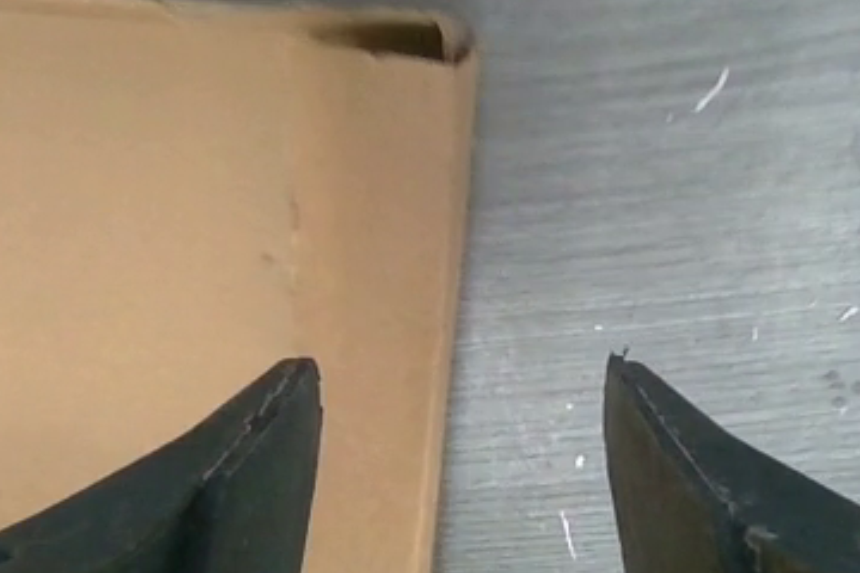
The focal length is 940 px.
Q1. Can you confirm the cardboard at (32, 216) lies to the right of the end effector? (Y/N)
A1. N

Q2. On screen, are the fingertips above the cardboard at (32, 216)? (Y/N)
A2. N.

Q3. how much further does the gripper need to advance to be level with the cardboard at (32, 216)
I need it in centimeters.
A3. About 10.0 centimeters, forward only.

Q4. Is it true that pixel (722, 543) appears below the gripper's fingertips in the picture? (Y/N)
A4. Y.

